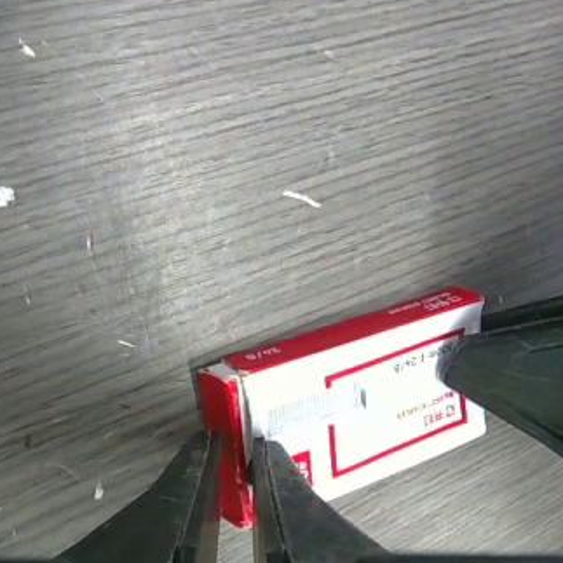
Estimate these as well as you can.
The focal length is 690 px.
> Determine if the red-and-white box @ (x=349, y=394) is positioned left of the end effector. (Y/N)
N
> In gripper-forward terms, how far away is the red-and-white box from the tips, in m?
0.013
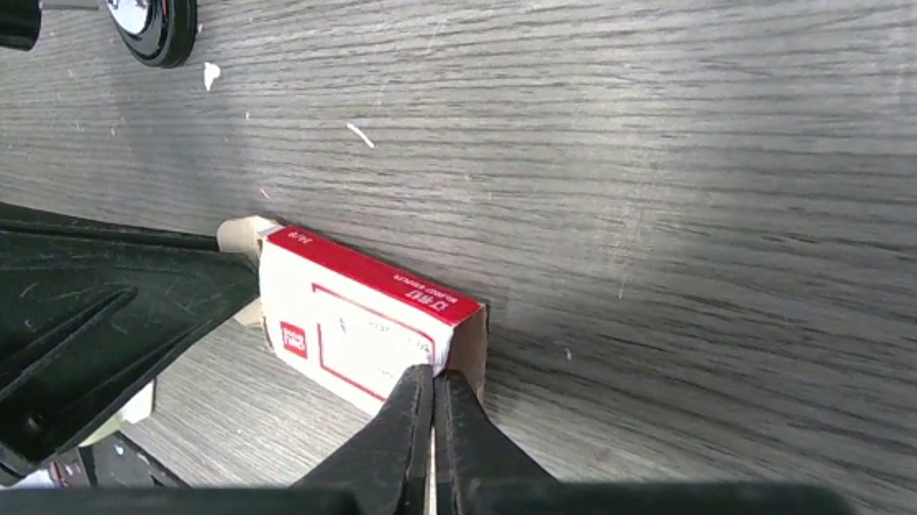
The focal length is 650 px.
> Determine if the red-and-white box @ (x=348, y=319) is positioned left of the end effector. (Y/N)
Y
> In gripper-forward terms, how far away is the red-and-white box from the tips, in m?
0.017
